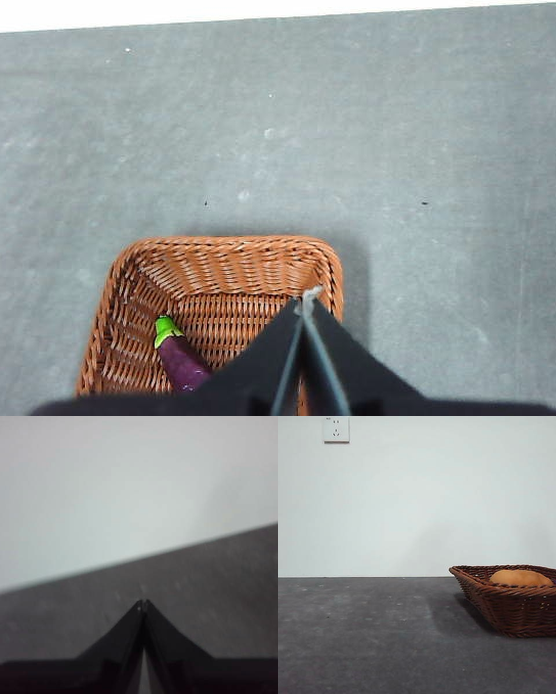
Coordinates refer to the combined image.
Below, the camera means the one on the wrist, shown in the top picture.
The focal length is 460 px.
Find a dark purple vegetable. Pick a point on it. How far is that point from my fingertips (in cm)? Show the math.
Where the fingertips would meet: pixel (308, 306), depth ≈ 13.4 cm
Dark purple vegetable: pixel (183, 362), depth ≈ 35.7 cm
Ahead = object depth - fingertip depth = 35.7 - 13.4 = 22.3 cm
Right of the fingertips ≈ -9.7 cm
Down from the fingertips ≈ 8.6 cm
Total distance = √(ahead² + right² + down²) = √(22.3² + (-9.7)² + 8.6²) = 25.8 cm
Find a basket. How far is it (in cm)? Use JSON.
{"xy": [219, 271], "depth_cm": 40.2}
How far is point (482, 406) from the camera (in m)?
0.057
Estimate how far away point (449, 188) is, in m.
0.458
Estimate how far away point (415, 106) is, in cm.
51.1
